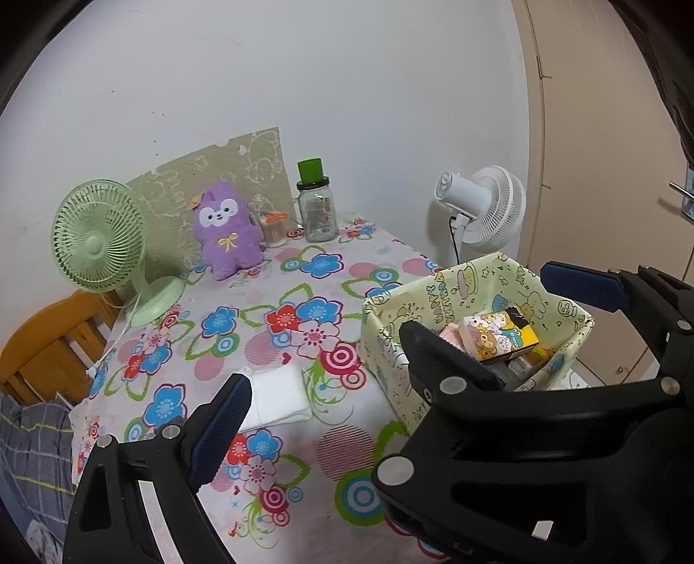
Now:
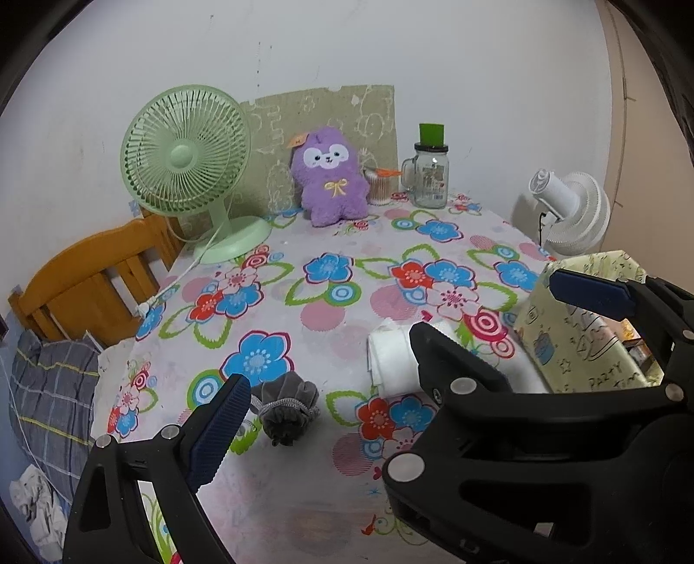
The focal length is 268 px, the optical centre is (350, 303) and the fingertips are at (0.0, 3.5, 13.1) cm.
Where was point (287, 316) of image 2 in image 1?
[185, 369]
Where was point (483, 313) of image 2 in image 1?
[340, 346]
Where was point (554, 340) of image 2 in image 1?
[384, 373]
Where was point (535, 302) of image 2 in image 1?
[365, 337]
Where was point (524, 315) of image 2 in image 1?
[363, 348]
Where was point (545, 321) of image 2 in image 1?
[375, 355]
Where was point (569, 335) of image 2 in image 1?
[389, 369]
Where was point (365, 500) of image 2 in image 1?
[231, 510]
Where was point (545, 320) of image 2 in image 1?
[375, 354]
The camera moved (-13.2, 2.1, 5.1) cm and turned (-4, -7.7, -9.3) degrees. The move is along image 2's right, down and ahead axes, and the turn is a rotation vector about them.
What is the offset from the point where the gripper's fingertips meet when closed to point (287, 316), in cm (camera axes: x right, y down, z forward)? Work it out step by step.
Same point in image 1: (185, 369)
Lens distortion: too large to triangulate
Depth ~ 32.1 cm
Right of the camera ~ -7.7 cm
Down from the camera ~ 1.6 cm
Offset = (right, down, depth) - fingertips = (-7.7, 1.6, 32.1) - (0.0, 3.5, 13.1) = (-7.7, -1.9, 19.0) cm
If I closed now, would that point be between the fingertips? no
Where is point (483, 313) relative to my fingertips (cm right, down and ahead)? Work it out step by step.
Same point in image 1: (340, 346)
Lens distortion: too large to triangulate
Depth ~ 29.2 cm
Right of the camera ~ 15.9 cm
Down from the camera ~ 1.2 cm
Offset = (right, down, depth) - fingertips = (15.9, 1.2, 29.2) - (0.0, 3.5, 13.1) = (15.9, -2.3, 16.1) cm
If I closed now, would that point be between the fingertips? no
